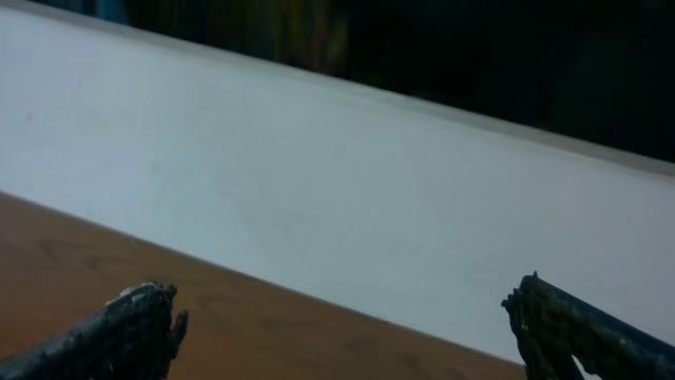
### depth of the spot at pixel (x=200, y=254)
Depth: 26.3 inches.

### What's the 3D distance the spot at pixel (x=578, y=194) to the spot at pixel (x=466, y=301)?
approx 9.8 inches

### please estimate depth for the spot at pixel (x=115, y=258)
The camera is 24.2 inches from the spot at pixel (x=115, y=258).

### please estimate depth for the spot at pixel (x=157, y=276)
23.4 inches or so.

### Estimate how far from the lens the spot at pixel (x=502, y=340) is.
Looks like 23.7 inches.

### How far does the spot at pixel (x=417, y=35) lie from the point of view of this shot?
Roughly 22.1 inches.

### I want to know how far the spot at pixel (x=578, y=194) is from the camera.
The spot at pixel (x=578, y=194) sits about 20.5 inches away.

